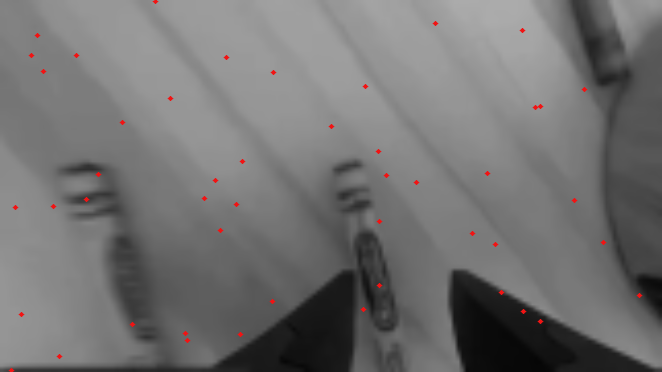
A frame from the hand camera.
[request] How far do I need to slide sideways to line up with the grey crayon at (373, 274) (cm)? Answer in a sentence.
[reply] The off-center distance of the grey crayon at (373, 274) from the gripper centerline is 1.0 cm to the left.
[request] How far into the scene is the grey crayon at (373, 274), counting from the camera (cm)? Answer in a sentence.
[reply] The grey crayon at (373, 274) appears at a camera distance of 11.4 cm.
